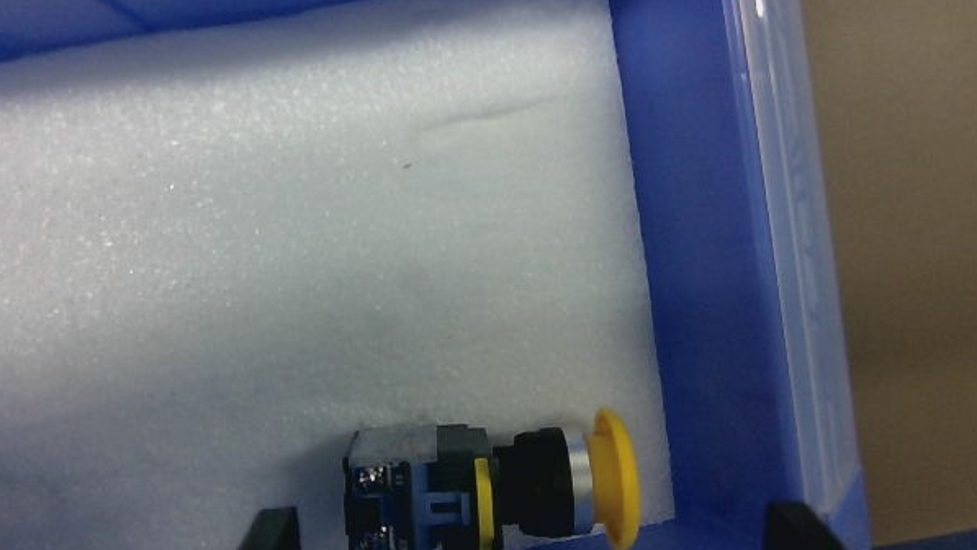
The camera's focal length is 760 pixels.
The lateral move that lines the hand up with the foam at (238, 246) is 0.080 m left.
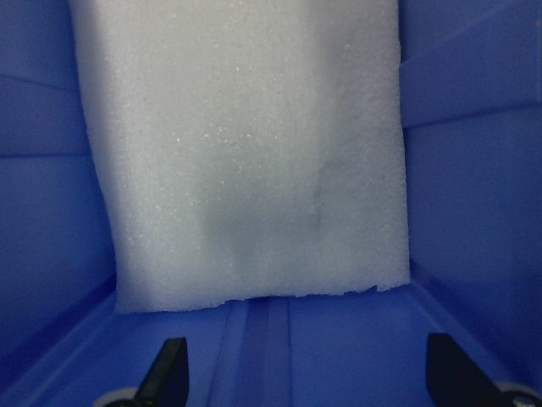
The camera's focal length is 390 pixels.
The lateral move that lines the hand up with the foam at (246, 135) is 0.027 m left.
